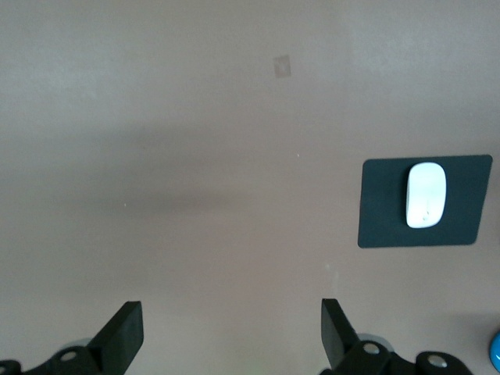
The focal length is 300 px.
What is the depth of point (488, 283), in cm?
55.3
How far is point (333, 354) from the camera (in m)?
0.129
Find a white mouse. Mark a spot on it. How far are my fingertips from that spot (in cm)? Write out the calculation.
Where the fingertips would meet: pixel (233, 305), depth ≈ 16.4 cm
White mouse: pixel (426, 193), depth ≈ 47.8 cm
Forward = object depth - fingertip depth = 47.8 - 16.4 = 31.4 cm
Right of the fingertips ≈ 28.6 cm
Down from the fingertips ≈ -5.8 cm
Straight-line distance = √(forward² + right² + down²) = √(31.4² + 28.6² + (-5.8)²) = 42.9 cm
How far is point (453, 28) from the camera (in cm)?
42.3
